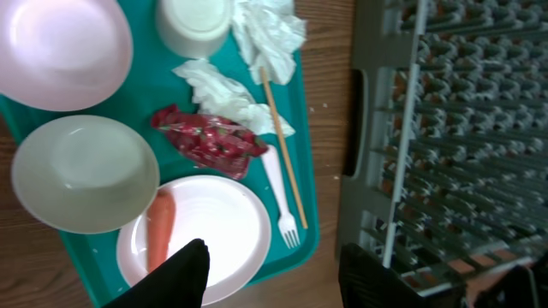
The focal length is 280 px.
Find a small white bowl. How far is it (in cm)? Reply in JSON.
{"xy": [86, 174], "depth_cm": 29.8}
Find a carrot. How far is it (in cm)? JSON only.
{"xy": [160, 213], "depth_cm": 31.5}
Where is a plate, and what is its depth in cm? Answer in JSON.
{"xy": [221, 215], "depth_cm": 36.7}
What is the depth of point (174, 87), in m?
0.309
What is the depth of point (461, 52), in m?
0.414
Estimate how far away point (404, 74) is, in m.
0.305
